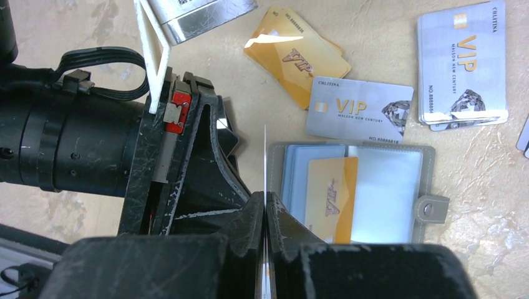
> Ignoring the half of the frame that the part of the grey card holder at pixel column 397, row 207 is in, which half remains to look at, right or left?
left
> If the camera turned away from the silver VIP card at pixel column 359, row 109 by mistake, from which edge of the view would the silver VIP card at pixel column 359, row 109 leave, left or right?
right
